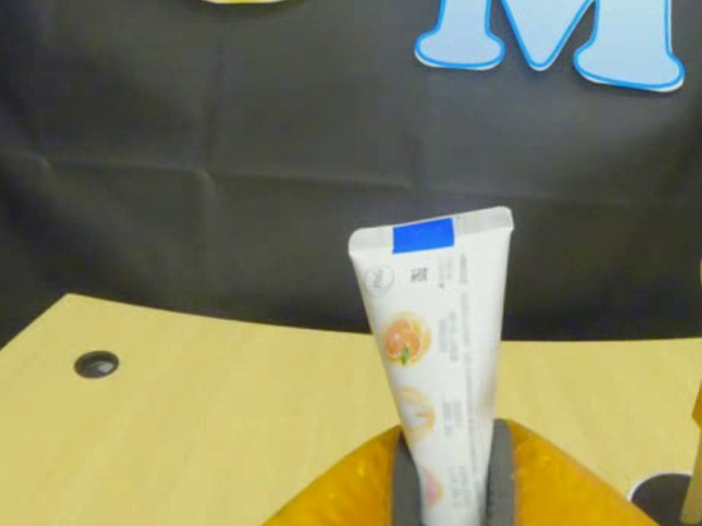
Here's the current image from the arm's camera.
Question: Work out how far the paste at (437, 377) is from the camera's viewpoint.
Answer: 10.2 cm

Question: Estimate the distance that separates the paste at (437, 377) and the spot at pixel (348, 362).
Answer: 51.9 cm

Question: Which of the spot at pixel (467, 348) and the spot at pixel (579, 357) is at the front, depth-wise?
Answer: the spot at pixel (467, 348)

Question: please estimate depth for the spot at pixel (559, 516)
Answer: 8.4 cm

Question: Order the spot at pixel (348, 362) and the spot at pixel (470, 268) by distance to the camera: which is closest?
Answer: the spot at pixel (470, 268)

